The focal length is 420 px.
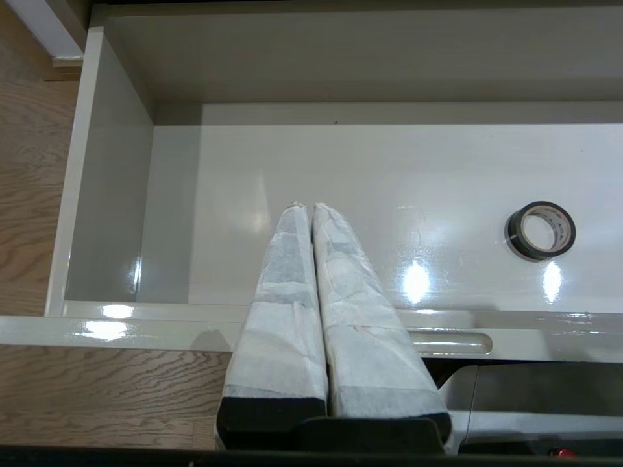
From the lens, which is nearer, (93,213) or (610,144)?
(93,213)

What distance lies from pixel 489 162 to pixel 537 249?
116mm

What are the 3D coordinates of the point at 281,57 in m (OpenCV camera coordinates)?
(-0.034, -0.194, 0.464)

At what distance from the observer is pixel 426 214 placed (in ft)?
1.653

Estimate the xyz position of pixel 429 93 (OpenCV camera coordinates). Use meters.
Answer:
(0.141, -0.169, 0.527)

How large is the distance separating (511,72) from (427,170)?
13.7cm

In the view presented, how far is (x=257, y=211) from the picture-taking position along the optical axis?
493 mm

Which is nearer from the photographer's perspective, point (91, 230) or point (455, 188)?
point (91, 230)

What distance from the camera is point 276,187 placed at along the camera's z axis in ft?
1.660

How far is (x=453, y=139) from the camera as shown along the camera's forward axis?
52.8 centimetres

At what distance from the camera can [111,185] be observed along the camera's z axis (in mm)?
383

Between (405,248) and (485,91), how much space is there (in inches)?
8.44

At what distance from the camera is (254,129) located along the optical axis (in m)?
0.529

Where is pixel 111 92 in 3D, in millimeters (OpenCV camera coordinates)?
(-194, -137, 392)

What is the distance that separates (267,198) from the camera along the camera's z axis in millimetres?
500

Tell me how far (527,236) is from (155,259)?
1.362 feet

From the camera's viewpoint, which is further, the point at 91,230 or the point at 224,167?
the point at 224,167

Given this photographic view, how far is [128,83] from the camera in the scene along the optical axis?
44.0 centimetres

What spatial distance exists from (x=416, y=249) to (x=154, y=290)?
29.8 centimetres

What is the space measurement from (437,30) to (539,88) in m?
0.168

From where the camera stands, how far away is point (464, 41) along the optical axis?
0.450 meters
